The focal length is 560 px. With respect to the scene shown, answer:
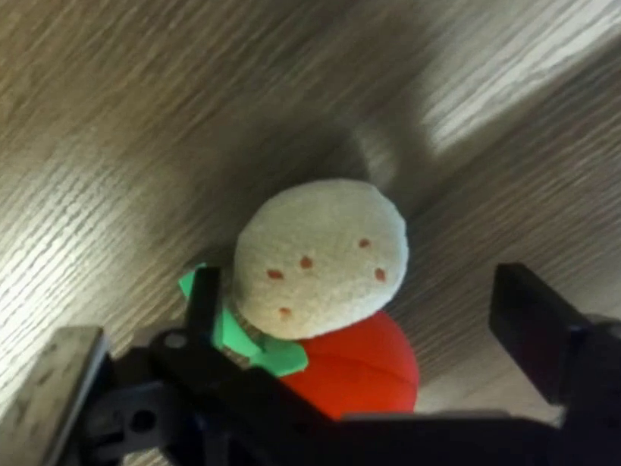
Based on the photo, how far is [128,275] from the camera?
0.172 meters

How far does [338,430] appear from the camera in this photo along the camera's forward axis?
8.6cm

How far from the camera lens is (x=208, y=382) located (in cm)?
9.9

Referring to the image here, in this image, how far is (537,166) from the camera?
171 millimetres

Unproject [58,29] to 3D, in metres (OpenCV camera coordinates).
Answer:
(-0.058, -0.047, 0.124)

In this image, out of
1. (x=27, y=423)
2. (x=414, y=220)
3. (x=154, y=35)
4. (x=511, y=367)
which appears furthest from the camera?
(x=511, y=367)

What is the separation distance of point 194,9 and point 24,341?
0.126m

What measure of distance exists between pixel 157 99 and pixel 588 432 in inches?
4.49

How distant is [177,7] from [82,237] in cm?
7.3

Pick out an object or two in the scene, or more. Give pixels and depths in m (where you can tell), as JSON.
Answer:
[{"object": "red toy", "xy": [367, 370]}, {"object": "beige toy", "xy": [320, 259], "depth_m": 0.138}]

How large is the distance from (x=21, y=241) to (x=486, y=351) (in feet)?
0.567

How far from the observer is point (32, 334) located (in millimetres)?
180

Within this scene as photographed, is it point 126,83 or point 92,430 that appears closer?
point 92,430

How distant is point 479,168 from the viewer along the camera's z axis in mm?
168

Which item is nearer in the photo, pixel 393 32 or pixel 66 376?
pixel 66 376

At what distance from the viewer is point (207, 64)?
0.442 ft

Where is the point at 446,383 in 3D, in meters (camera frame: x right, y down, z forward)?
(0.055, 0.062, 0.234)

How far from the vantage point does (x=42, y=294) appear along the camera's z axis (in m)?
0.171
